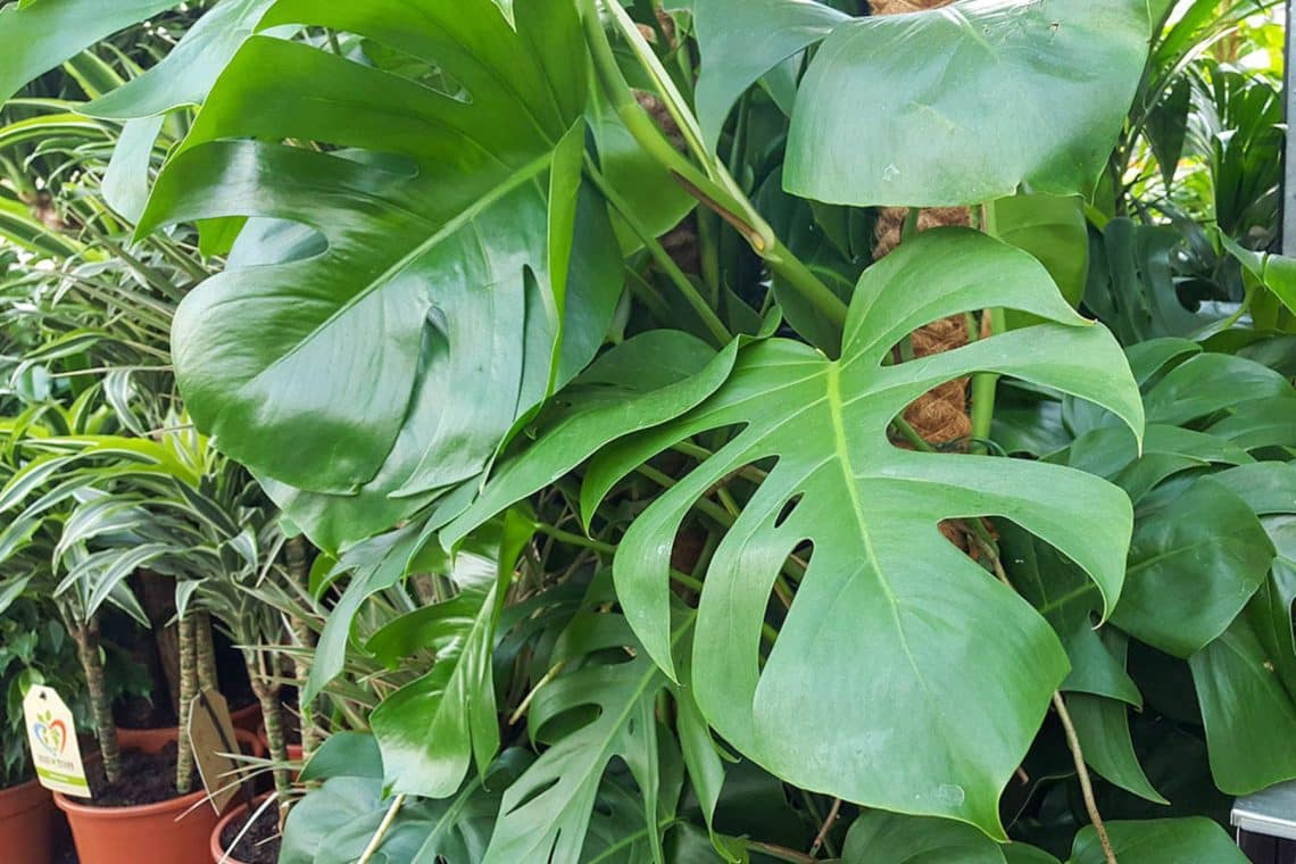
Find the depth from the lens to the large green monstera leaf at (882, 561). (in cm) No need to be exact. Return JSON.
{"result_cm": 87}
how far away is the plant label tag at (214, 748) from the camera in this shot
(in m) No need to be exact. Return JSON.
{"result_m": 1.56}
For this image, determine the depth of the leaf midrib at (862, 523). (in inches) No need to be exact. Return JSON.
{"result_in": 35}
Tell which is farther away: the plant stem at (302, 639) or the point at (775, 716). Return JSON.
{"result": "plant stem at (302, 639)"}
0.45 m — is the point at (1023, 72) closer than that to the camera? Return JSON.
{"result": false}
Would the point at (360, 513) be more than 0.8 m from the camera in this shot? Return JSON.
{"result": true}
